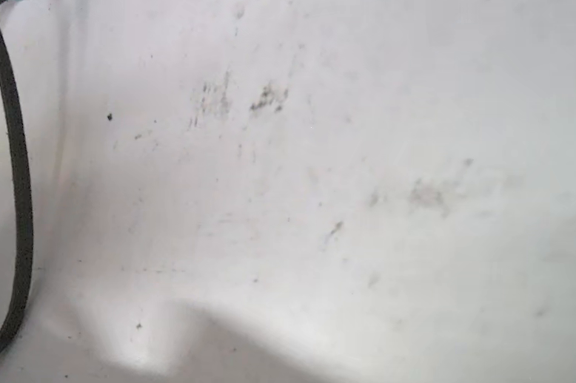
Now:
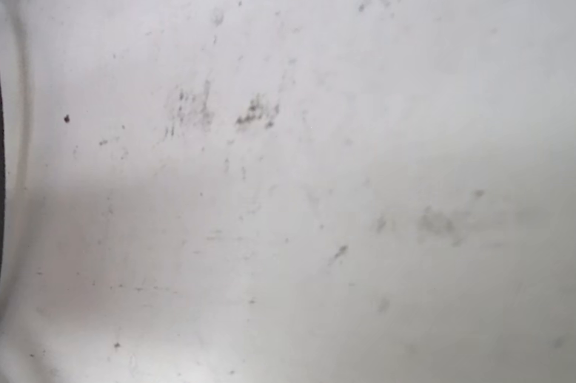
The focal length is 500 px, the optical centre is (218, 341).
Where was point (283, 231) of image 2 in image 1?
[286, 210]
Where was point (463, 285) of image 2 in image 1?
[450, 257]
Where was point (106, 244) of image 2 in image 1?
[135, 231]
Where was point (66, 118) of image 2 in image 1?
[109, 116]
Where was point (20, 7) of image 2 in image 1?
[76, 17]
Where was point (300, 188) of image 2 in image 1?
[303, 168]
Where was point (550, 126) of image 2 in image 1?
[540, 89]
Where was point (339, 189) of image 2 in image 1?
[337, 167]
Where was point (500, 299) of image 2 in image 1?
[485, 270]
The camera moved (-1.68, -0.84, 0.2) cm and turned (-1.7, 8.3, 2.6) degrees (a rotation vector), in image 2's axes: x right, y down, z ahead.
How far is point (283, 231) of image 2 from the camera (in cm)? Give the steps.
In image 1: (286, 210)
Lens distortion: small, but non-square pixels can throw off triangulation
Estimated depth: about 11.0 cm
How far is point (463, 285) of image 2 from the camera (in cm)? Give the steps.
In image 1: (450, 257)
Lens distortion: small
With the camera's turn undone = (450, 257) rotated by (1.7, -8.3, -2.6) degrees = (364, 238)
Disparity in x = 364 - 463 = -99 px
Pixels from centre = 364 - 218 = 146 px
Depth = (focal length * move right - pixels from centre * move ahead) / disparity = (500 * (-1.68) - 146 * 0.2) / (-99) = (-840 - 29.2) / (-99) = -869.2 / (-99) = 8.8 cm
